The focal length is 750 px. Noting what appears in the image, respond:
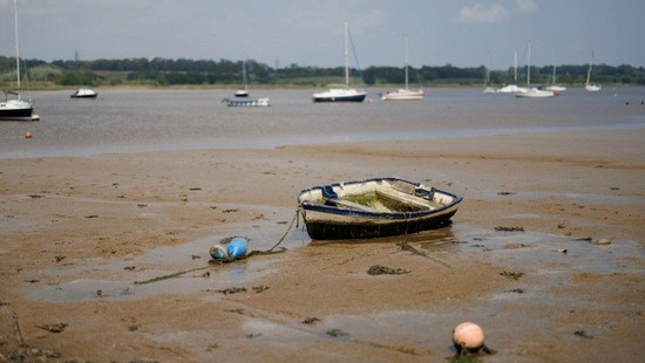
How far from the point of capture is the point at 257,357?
25.7 feet

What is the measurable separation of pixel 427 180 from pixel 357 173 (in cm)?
234

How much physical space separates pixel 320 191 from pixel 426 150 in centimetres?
1624

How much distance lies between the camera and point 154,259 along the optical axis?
12.1 meters

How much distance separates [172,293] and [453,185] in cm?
1175

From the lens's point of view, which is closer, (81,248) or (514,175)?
(81,248)

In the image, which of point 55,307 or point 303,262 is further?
point 303,262

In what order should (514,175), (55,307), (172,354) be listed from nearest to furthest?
(172,354), (55,307), (514,175)

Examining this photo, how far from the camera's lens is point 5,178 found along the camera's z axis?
21395mm

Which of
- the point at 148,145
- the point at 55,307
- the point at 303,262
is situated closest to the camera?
the point at 55,307

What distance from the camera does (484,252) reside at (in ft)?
41.2

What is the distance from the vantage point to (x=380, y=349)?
8.09 m

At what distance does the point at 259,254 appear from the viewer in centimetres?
1242

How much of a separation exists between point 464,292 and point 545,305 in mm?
1082

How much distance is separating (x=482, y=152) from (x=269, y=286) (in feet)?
64.7

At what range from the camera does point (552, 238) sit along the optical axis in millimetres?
13682

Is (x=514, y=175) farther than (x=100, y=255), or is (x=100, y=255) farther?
(x=514, y=175)

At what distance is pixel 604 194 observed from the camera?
18.5m

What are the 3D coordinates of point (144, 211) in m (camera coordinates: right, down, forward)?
(-3.91, 0.66, 16.26)

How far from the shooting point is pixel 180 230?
47.2ft

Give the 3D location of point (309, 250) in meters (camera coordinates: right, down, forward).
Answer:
(-0.23, 1.18, 12.87)

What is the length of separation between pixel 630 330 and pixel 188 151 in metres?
23.3

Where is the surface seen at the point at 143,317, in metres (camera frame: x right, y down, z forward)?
(-2.18, 1.66, 9.03)
